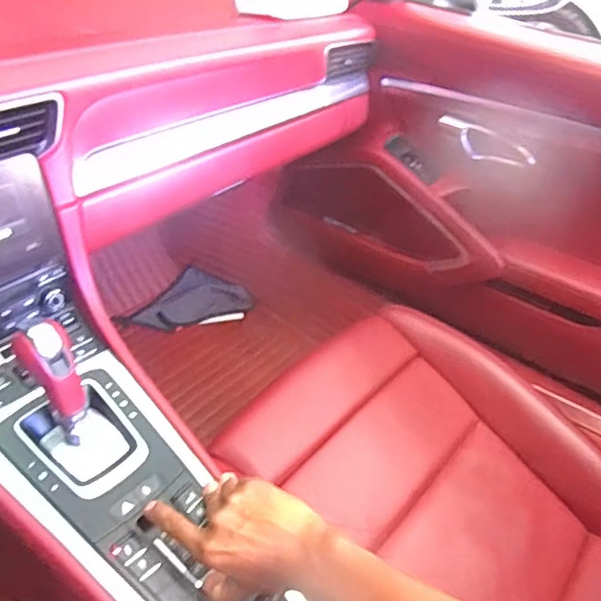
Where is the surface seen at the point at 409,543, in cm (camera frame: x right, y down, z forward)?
(13.5, 30.0, 72.8)

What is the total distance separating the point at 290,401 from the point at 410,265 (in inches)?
17.96

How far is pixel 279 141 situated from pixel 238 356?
485 mm

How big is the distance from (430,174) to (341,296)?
324mm

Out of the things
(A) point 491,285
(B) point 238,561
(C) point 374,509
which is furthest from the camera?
(A) point 491,285

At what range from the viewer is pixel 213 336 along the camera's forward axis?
3.963 ft

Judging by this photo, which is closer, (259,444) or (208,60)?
(208,60)

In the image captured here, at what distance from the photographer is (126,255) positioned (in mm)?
1191

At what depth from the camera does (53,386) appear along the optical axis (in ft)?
1.70

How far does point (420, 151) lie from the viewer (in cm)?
96.6

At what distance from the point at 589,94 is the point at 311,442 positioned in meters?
0.68

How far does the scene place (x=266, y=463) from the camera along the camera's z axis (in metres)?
0.73

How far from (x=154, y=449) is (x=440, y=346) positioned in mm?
510

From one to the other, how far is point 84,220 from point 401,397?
48.8 cm

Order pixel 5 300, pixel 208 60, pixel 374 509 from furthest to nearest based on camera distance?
pixel 374 509, pixel 208 60, pixel 5 300

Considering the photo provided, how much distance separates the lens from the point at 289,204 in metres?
1.16

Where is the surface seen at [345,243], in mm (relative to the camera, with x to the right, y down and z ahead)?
(88, -113, 1149)

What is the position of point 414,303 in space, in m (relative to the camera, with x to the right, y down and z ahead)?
(0.223, 0.006, 1.144)

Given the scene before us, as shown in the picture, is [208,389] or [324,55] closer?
[324,55]

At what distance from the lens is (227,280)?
127.1 centimetres

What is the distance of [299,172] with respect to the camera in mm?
1109

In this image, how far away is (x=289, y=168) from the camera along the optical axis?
1.11 meters
